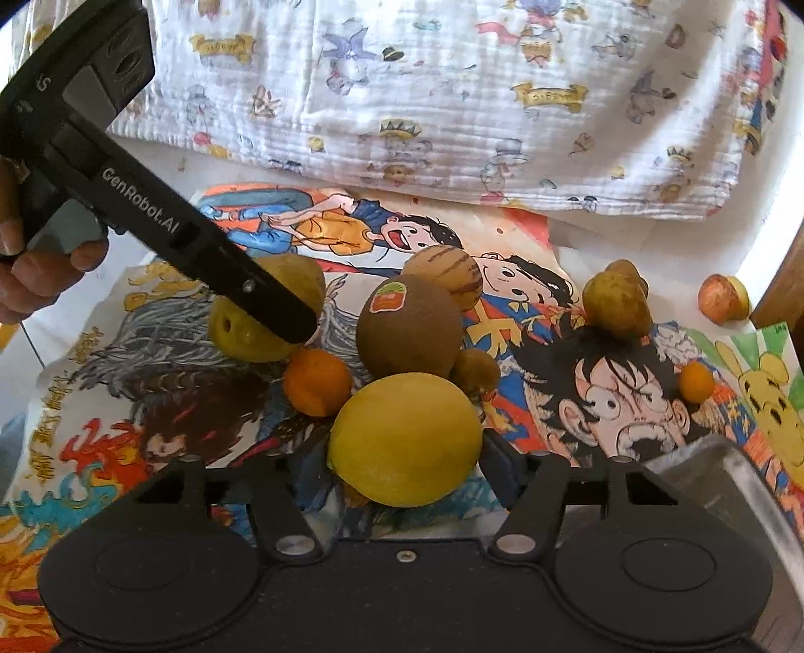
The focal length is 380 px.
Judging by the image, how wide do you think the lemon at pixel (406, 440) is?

Approx. 5.0 centimetres

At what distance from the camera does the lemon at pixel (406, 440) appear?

Approx. 11.6 centimetres

